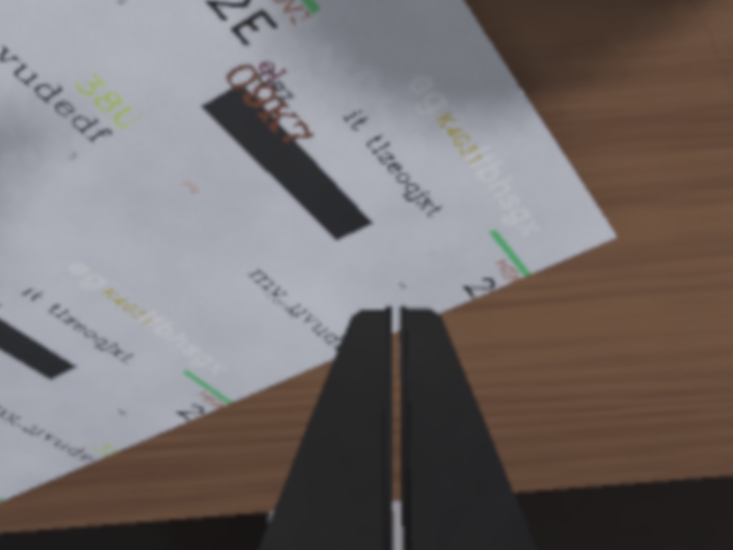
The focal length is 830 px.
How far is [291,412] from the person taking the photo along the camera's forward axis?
0.997ft

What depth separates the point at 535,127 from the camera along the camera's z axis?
0.205m

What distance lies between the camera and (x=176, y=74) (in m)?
0.193

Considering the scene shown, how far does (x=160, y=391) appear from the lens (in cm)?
28.8

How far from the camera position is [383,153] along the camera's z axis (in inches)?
8.30
